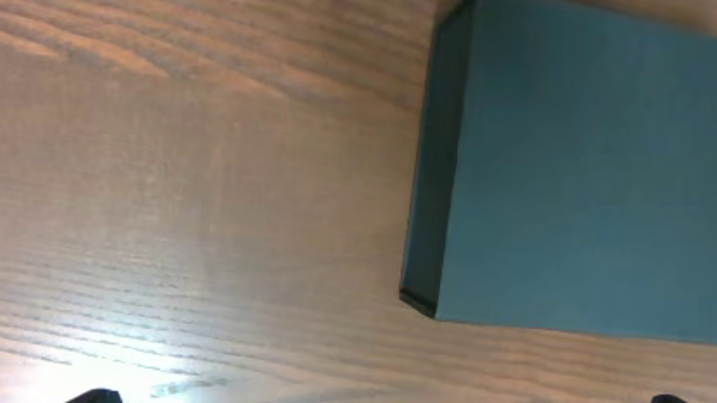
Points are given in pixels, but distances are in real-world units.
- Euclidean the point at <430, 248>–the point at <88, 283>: 20.6 cm
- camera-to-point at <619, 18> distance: 31.3 cm
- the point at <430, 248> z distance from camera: 32.1 cm
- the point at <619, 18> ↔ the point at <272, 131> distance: 21.6 cm
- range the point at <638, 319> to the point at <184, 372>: 27.5 cm
